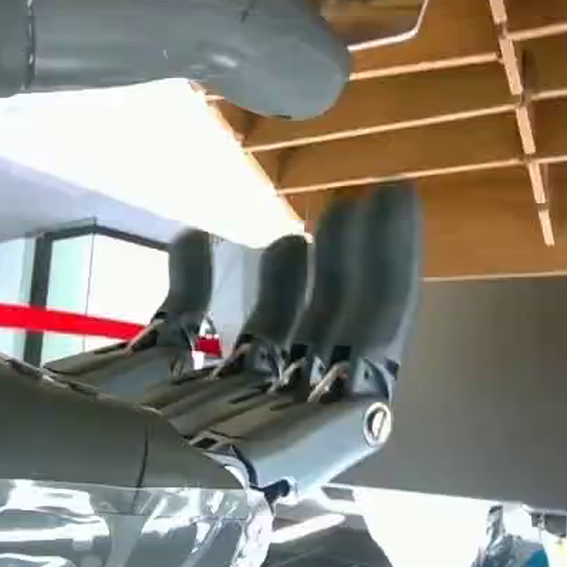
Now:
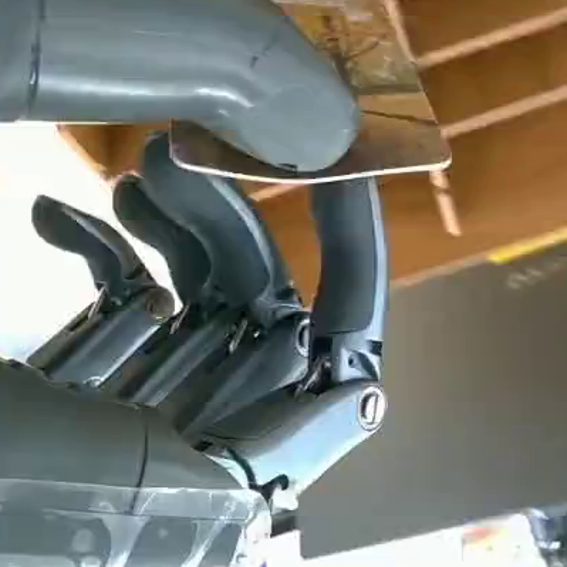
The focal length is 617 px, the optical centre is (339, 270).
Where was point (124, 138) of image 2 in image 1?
hidden
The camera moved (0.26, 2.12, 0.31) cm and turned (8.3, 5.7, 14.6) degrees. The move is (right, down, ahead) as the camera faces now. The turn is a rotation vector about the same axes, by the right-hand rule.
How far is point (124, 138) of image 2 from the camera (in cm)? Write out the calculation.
In image 1: hidden, so can't triangulate
Depth by eye ≈ 22.2 cm
